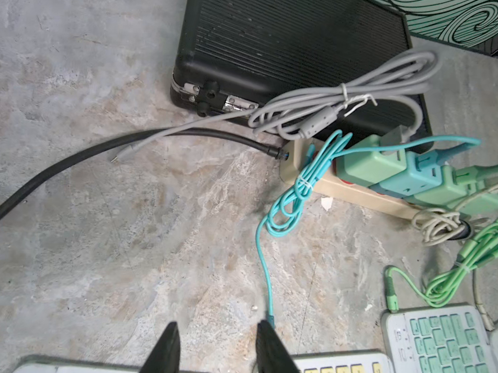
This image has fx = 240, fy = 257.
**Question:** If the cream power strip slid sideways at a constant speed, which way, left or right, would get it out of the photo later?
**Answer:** left

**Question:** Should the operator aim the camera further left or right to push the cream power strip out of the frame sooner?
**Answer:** left

